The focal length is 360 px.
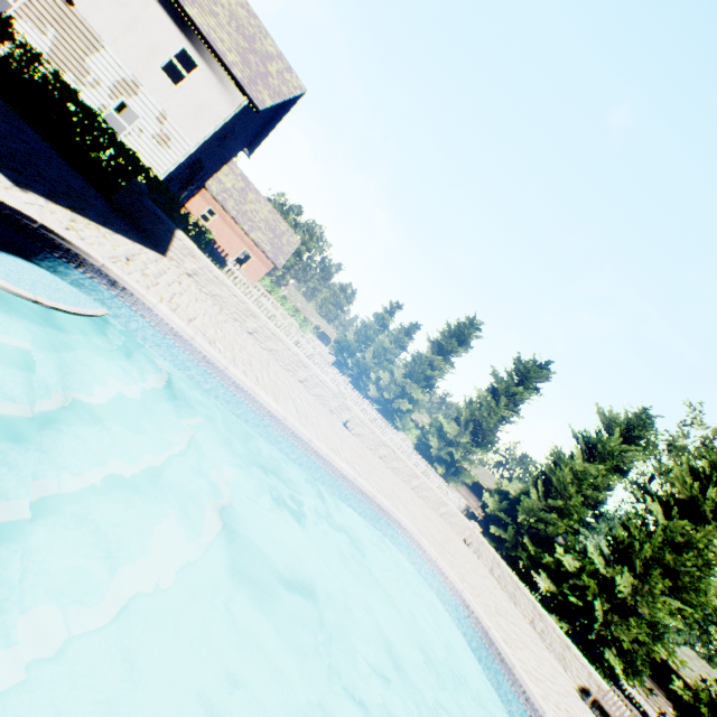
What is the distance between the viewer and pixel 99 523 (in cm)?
501

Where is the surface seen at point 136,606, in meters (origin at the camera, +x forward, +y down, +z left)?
(4.58, 3.17, 2.84)

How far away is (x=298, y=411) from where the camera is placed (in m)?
9.37

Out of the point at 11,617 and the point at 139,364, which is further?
the point at 139,364

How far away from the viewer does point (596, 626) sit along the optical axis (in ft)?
45.0

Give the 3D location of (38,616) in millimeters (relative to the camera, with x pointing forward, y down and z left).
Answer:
(3668, 2642, 3273)

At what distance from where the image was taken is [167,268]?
31.4 ft

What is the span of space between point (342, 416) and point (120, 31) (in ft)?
60.6

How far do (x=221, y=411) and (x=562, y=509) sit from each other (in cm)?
1941

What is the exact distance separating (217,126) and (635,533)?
2584 cm

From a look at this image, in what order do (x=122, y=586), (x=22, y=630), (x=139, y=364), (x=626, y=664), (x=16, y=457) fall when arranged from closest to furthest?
1. (x=22, y=630)
2. (x=16, y=457)
3. (x=122, y=586)
4. (x=139, y=364)
5. (x=626, y=664)

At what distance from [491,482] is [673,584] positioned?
123ft

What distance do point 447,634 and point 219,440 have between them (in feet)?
24.3

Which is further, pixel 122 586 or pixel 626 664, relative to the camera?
pixel 626 664

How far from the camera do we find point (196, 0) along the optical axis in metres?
16.1

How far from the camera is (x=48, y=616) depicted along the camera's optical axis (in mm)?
3738

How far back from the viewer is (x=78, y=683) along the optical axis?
3.73 metres

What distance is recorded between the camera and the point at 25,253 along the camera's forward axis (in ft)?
16.9

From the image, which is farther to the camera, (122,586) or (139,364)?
(139,364)

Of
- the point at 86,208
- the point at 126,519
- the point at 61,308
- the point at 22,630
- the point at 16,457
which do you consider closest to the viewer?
the point at 22,630

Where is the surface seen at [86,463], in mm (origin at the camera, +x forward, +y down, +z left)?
(4969, 1452, 3765)

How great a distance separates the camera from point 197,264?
1084 centimetres

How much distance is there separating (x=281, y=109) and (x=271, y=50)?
3.32 m
